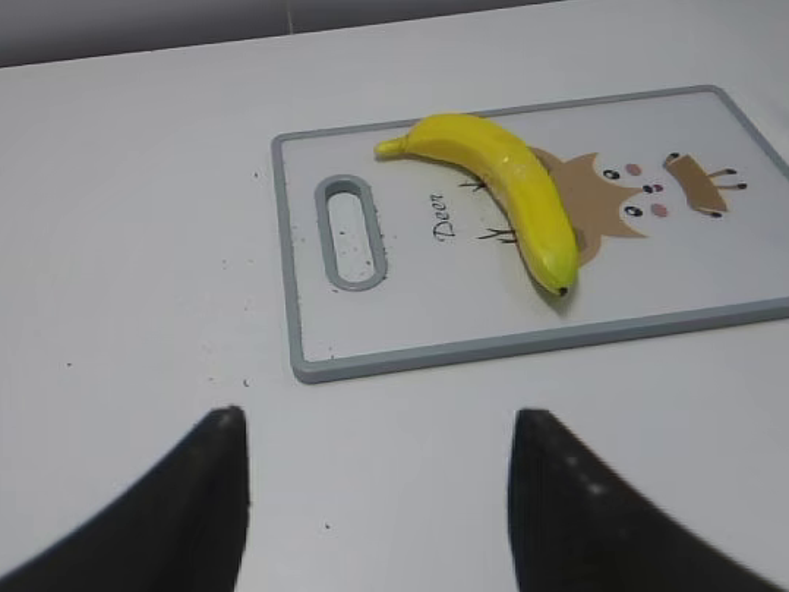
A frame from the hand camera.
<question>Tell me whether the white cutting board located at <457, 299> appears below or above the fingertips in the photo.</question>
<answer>The white cutting board located at <457, 299> appears above the fingertips in the photo.</answer>
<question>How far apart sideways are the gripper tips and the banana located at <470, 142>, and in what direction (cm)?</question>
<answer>About 7.1 cm right.</answer>
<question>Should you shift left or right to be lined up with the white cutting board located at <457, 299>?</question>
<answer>Looks like right.</answer>
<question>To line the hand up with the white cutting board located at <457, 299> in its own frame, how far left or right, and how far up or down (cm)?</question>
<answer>Move the gripper 5.4 cm right and 10.2 cm down.</answer>
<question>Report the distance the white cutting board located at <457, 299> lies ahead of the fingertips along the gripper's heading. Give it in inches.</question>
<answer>Approx. 12.2 in.</answer>
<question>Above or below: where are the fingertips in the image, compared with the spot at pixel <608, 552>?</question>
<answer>In the image, the fingertips are above the spot at pixel <608, 552>.</answer>
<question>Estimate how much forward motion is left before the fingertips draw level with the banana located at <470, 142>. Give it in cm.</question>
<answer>40.6 cm along the approach axis.</answer>
